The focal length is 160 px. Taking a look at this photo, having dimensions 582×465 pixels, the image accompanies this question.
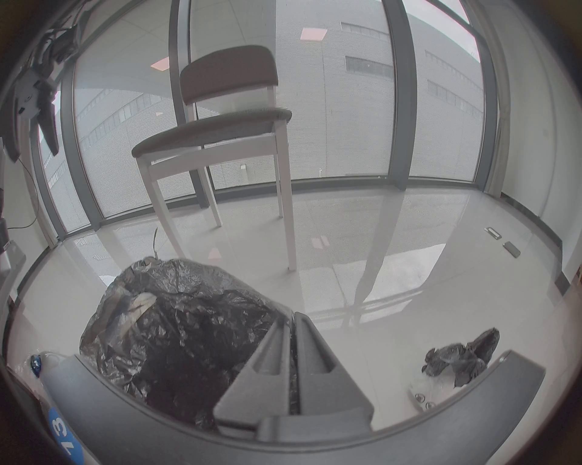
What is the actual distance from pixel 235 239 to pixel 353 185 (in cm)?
92.4

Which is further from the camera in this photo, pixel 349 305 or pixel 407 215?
pixel 407 215

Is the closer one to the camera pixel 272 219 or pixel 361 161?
pixel 272 219

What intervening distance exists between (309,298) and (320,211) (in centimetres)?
52.8

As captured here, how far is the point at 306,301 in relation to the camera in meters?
0.410

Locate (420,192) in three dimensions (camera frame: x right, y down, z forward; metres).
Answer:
(1.049, -0.325, 1.023)

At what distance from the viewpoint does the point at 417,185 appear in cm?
112.2

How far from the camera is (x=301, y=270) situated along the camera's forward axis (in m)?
0.507

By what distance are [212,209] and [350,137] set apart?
40.52 inches

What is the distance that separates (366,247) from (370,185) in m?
0.765

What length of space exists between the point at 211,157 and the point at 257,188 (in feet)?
2.576

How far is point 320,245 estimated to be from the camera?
23.69 inches

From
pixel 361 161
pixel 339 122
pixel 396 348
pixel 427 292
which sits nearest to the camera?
pixel 396 348

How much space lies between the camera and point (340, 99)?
2.738 feet

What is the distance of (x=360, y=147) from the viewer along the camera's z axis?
102.6 cm

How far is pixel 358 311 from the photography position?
366 millimetres

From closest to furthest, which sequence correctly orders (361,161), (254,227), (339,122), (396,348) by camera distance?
1. (396,348)
2. (254,227)
3. (339,122)
4. (361,161)

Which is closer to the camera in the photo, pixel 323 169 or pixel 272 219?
pixel 272 219

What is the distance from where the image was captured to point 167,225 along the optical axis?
1.166 feet

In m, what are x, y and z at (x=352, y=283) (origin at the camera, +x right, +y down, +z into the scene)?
(0.187, 0.155, 0.444)

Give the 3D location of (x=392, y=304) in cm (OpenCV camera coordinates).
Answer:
(28.1, 19.9, 36.6)

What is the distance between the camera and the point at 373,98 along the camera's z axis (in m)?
0.823

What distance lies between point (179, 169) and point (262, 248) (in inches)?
15.85
